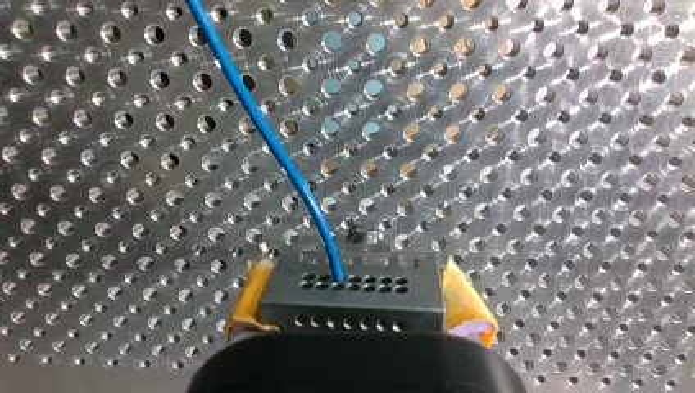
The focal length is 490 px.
Operator: How much distance separates the camera from point <541, 228>? I need it in cm.
Robot: 26.3 cm.
Operator: From this vantage point, how far off is point <671, 364>? I need it in cm.
Robot: 29.7 cm.
Operator: Which has the larger distance to the camera, point <630, 354> or point <18, 85>?
Robot: Point <630, 354>.
Operator: I'd like the distance from the camera to point <217, 180>. I need it in cm.
Robot: 25.5 cm.
Operator: Give me the direct distance from point <541, 228> to point <613, 321>. I need it in cm.
Robot: 7.8 cm.
Operator: Is point <256, 135> out past 16 cm from the camera? Write 1 for yes and 0 for no.
Robot: 1
